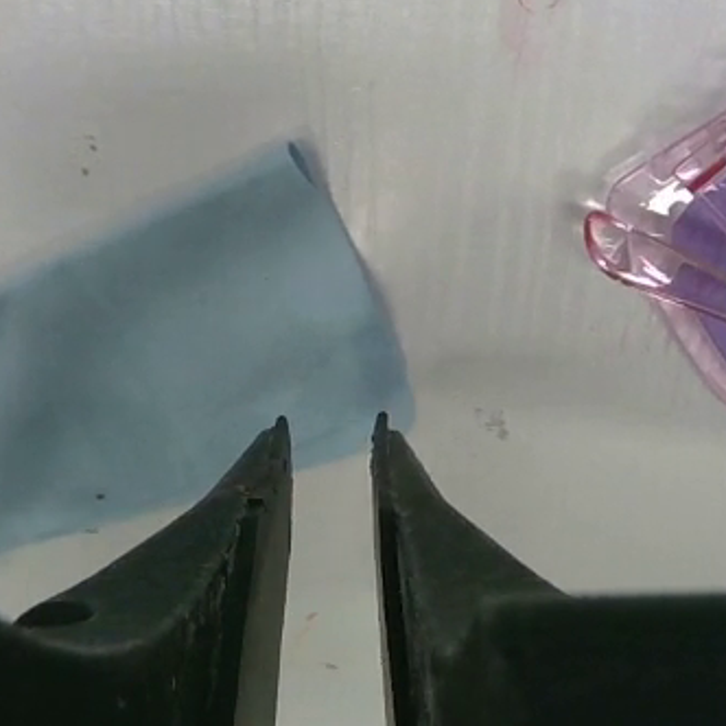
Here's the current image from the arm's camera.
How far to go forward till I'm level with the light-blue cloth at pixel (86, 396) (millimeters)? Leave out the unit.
38
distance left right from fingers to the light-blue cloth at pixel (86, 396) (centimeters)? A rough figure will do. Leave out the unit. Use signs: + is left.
6
